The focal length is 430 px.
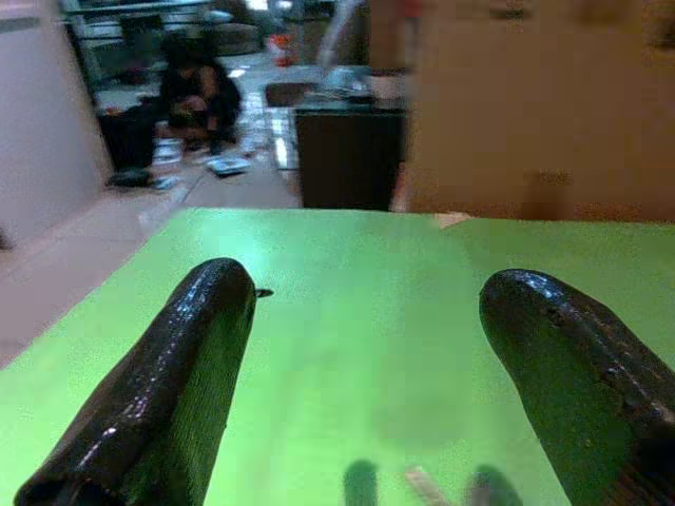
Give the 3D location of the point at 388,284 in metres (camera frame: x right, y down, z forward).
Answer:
(0.047, 0.031, 0.400)

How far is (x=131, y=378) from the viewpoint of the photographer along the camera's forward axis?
0.198 feet

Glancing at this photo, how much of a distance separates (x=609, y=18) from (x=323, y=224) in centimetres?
35.2

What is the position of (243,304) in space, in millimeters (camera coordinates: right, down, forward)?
(-21, 12, 95)

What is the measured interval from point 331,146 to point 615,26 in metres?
0.566

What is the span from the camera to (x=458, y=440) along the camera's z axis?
10.18 inches

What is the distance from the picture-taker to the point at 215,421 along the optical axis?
77 mm

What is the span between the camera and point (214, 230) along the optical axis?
505mm

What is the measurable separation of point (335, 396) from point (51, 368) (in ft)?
0.718

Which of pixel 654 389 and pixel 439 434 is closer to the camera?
pixel 654 389

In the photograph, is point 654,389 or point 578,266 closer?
point 654,389

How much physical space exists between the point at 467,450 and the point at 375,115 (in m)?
0.717

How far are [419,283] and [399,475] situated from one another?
19.1cm

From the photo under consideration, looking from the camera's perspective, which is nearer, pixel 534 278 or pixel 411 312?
pixel 534 278

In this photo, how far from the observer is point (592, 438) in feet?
0.225

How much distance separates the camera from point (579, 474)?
0.072 m

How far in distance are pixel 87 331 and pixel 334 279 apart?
21.8 centimetres

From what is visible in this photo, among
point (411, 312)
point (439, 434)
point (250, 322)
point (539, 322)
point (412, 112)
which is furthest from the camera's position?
point (412, 112)

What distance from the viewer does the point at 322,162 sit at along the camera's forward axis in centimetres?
92.5

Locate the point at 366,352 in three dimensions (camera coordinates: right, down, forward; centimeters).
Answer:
(2.2, 7.7, 32.4)

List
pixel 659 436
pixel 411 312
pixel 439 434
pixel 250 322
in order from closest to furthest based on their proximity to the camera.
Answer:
pixel 659 436
pixel 250 322
pixel 439 434
pixel 411 312

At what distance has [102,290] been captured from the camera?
40.9 centimetres

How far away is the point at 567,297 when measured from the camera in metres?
0.079
